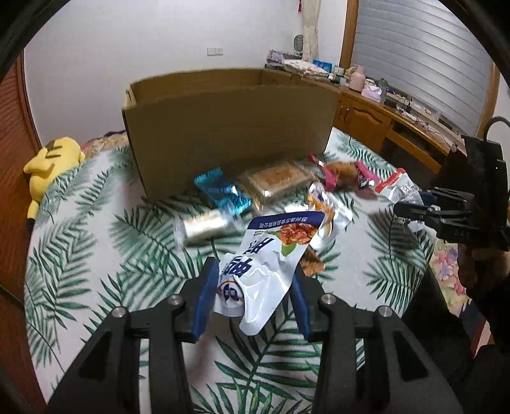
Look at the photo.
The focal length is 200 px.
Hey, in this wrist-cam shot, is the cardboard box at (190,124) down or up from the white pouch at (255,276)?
up
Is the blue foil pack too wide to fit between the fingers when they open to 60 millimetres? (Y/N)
N
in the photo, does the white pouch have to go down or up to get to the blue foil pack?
up
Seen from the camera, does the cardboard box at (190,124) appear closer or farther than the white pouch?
farther
